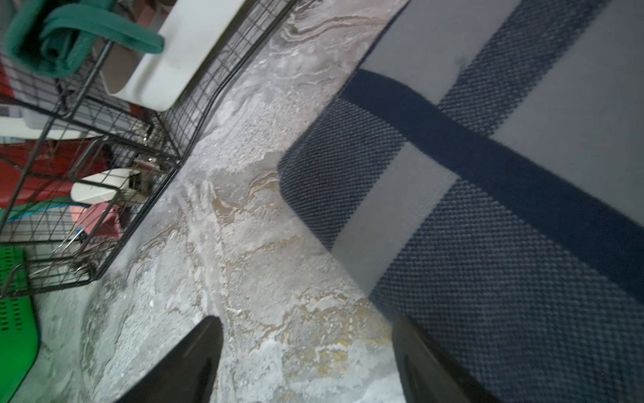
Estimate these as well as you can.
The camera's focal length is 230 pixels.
How far from the tips of my gripper is the green pouch at (54, 30)? (in meters) Round it.
Answer:
About 0.21 m from the green pouch at (54, 30).
